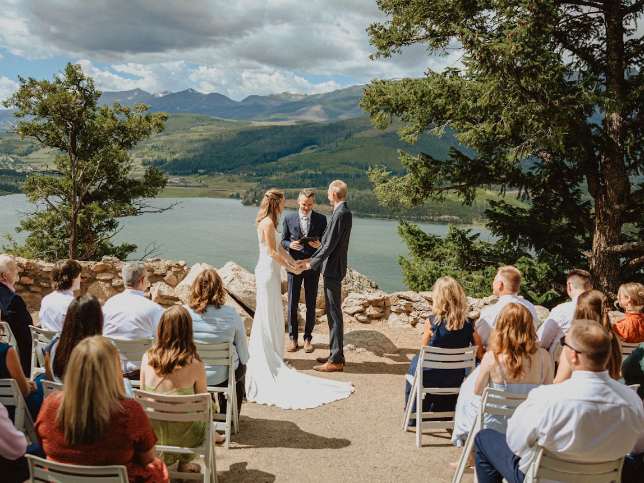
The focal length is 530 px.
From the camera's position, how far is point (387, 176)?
13949 millimetres

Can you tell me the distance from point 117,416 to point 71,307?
992mm

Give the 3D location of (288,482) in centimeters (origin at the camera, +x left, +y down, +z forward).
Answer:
(25, 173, 385)

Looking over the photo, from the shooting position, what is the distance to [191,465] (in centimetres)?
369

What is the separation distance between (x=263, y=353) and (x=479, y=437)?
281 centimetres

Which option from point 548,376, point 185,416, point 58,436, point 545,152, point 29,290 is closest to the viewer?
point 58,436

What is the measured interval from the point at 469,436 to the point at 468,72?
8.76 meters

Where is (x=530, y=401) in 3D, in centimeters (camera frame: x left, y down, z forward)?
(-110, 84, 288)

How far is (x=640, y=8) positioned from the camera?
38.2 ft

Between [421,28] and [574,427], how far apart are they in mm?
11433

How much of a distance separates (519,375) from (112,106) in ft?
78.6

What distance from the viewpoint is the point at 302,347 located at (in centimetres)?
755

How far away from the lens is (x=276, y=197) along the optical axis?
5682mm

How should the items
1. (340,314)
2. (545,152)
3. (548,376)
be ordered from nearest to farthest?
1. (548,376)
2. (340,314)
3. (545,152)

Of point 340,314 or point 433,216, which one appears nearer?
point 340,314

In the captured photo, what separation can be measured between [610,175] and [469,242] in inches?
149

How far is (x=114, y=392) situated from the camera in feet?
7.94

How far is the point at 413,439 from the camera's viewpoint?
470 cm

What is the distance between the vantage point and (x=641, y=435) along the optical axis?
294cm

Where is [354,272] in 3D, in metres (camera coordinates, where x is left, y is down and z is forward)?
(-0.70, 0.67, 11.69)

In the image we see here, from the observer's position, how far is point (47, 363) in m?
3.73

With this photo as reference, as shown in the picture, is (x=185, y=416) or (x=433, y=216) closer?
(x=185, y=416)

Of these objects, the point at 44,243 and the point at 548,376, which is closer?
the point at 548,376
